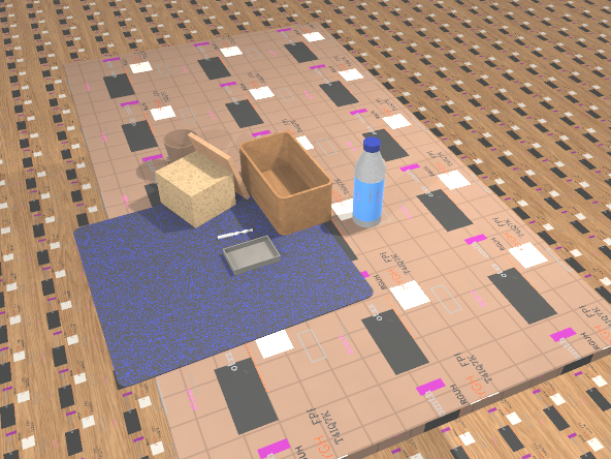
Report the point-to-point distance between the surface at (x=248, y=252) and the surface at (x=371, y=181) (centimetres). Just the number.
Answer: 24.9
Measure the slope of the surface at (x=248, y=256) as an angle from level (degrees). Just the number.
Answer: 0
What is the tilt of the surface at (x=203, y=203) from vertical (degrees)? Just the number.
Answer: 0
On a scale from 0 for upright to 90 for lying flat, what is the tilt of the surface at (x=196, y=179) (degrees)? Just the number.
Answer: 90
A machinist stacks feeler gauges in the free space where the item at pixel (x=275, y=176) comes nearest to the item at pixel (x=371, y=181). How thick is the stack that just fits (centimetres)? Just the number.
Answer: 3.9
